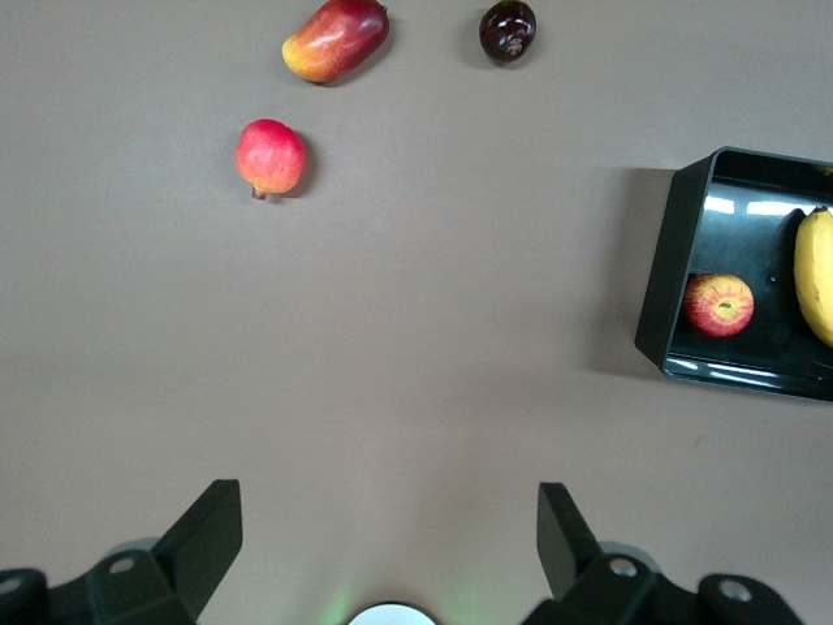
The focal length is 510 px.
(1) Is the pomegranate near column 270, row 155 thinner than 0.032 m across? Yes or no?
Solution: no
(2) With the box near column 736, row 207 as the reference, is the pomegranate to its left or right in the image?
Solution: left
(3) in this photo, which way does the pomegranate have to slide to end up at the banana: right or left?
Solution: right
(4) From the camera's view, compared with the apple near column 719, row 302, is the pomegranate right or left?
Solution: left
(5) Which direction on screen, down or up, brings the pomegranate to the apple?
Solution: down
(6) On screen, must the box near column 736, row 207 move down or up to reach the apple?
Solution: down
